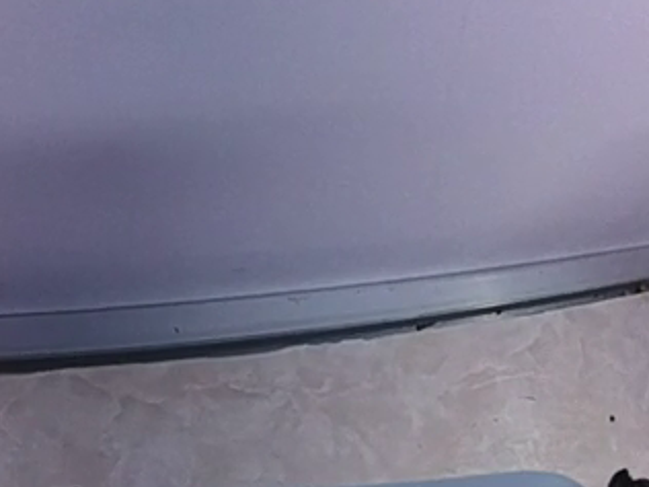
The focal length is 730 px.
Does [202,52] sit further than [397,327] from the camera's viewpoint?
No

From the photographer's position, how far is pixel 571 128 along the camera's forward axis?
272mm

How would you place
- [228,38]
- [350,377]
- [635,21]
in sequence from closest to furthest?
[228,38], [635,21], [350,377]

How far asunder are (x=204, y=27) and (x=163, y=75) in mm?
20

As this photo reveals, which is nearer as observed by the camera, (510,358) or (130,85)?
(130,85)

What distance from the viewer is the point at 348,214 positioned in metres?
0.286

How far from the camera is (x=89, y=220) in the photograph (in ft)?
0.824

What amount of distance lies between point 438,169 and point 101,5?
146 millimetres

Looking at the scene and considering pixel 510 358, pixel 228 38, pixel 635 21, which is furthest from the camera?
pixel 510 358

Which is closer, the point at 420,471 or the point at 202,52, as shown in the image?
the point at 202,52

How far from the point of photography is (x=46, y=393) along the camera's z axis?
0.892 feet

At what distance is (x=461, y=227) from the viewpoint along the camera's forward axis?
1.033 feet

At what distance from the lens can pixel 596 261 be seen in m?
0.372

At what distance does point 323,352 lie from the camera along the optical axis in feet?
1.017

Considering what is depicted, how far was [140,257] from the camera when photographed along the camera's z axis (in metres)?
0.279

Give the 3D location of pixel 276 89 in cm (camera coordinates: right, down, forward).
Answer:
(-1.5, -4.7, 21.8)

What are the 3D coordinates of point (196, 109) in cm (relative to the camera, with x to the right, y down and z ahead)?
(-3.9, -4.0, 21.7)

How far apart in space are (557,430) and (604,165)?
12.1 centimetres

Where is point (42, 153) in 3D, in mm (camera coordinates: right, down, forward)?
(-89, -27, 216)

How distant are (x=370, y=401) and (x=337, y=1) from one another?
0.174 meters

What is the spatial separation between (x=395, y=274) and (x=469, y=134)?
0.098 metres

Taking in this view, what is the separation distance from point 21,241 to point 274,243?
0.100 m

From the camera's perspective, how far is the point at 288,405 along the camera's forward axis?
0.293 metres
